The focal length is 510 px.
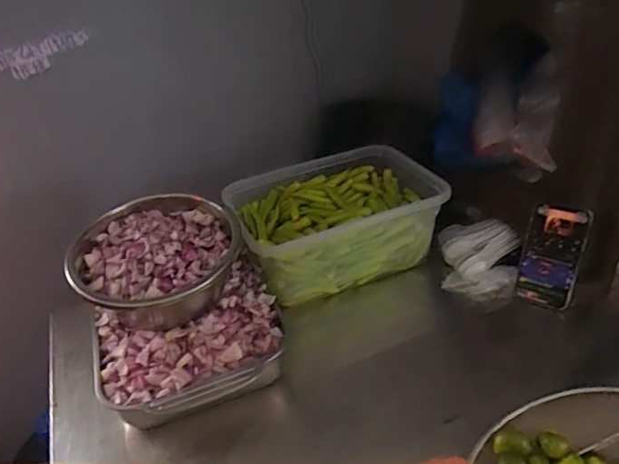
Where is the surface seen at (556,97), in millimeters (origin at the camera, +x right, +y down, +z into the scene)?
(363, -198, 790)

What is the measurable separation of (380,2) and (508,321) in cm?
93.5

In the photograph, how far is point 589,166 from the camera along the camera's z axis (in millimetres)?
789

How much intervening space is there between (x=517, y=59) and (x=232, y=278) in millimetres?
580

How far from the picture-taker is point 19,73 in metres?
0.877

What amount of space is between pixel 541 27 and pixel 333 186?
412 mm

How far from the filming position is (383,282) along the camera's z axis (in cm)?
92.2

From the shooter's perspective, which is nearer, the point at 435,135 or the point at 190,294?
the point at 190,294

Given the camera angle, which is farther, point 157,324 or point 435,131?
point 435,131

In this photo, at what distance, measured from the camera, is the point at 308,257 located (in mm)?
814

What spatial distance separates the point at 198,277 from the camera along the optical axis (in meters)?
0.710

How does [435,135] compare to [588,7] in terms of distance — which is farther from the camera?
[435,135]

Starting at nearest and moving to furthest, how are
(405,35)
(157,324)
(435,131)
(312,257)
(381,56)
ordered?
(157,324) → (312,257) → (435,131) → (405,35) → (381,56)

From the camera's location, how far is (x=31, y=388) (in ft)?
3.664

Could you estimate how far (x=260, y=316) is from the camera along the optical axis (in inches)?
29.59

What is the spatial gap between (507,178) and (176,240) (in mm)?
543

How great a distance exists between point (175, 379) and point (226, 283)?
18.0 centimetres

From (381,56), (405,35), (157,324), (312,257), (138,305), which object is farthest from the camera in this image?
(381,56)

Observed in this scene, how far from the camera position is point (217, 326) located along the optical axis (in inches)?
28.46

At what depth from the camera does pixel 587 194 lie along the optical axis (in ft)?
2.600

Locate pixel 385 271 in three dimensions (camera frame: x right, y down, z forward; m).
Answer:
(0.130, 0.068, 0.903)

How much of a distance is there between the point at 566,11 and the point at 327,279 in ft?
1.799

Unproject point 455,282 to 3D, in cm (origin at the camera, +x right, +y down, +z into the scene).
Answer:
(24.3, 8.5, 88.2)
